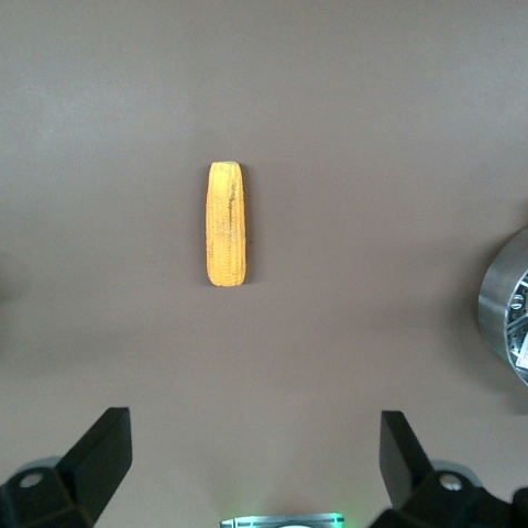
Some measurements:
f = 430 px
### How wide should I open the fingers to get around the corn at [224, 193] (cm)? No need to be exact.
5 cm.

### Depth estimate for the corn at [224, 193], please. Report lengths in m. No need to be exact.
0.51 m.

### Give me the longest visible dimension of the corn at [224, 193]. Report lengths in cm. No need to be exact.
15 cm.

